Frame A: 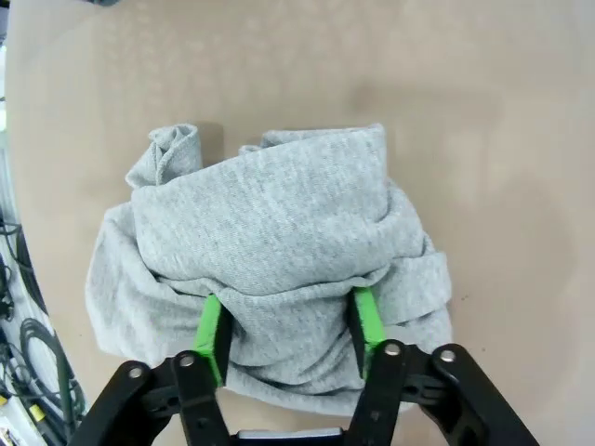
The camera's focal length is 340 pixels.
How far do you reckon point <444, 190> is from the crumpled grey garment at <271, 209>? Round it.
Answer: I get 0.10 meters.
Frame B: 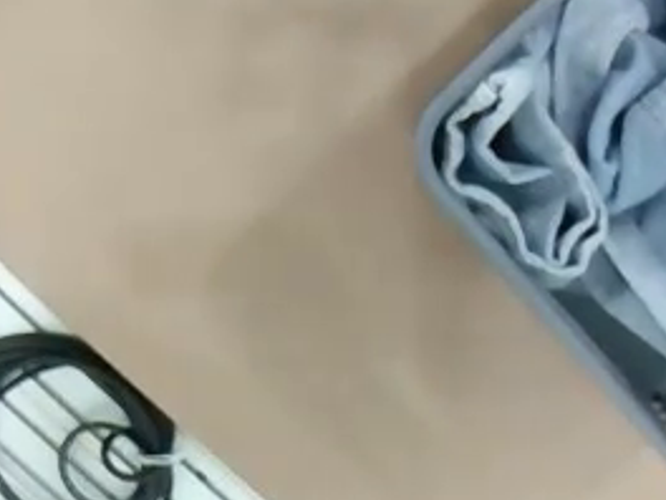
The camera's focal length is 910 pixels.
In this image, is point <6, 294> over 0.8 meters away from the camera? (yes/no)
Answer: no
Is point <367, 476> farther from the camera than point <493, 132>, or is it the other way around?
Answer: Point <367, 476>, by depth.
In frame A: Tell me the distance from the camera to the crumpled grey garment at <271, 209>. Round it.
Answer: Roughly 0.12 meters from the viewpoint.
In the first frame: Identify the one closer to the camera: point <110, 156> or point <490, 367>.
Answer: Point <490, 367> is closer.
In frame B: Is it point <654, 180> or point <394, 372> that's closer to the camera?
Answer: It's point <654, 180>.
